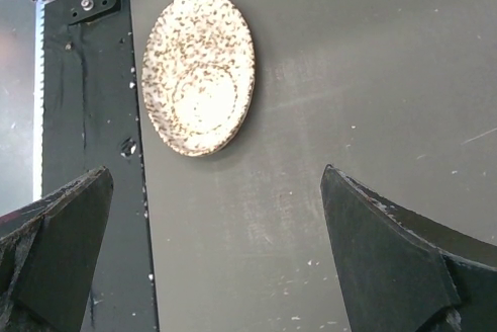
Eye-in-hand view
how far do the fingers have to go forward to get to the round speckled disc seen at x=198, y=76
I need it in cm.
Roughly 20cm
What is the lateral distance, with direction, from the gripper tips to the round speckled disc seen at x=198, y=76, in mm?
22mm to the left
